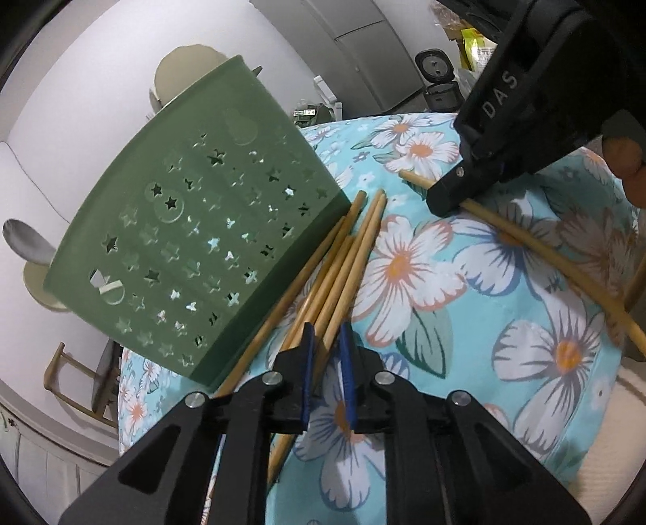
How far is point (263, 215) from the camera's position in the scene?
143mm

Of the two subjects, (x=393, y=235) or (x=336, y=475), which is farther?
(x=393, y=235)

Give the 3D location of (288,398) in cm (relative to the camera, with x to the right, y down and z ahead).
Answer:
(-1.1, 4.0, 7.1)

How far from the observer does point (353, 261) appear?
5.52 inches

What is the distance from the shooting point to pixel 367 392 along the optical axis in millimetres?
72

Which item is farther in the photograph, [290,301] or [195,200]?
[290,301]

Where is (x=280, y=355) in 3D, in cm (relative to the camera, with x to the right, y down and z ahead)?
(-1.7, 3.3, 9.3)

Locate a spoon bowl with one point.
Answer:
(26,242)

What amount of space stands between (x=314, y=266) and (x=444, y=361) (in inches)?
3.95

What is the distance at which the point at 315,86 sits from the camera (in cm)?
171.8

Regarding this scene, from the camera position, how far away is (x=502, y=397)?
6.4cm

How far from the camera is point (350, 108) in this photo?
1.787 metres

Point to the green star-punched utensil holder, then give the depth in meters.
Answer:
(190,226), 0.119 meters

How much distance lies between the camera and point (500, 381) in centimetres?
6.8

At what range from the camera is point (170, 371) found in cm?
19.0

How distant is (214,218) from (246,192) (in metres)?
0.023

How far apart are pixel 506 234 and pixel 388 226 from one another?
0.071 m

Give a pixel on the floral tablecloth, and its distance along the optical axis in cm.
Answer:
(485,384), 7.1 cm

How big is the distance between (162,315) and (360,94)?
6.734ft
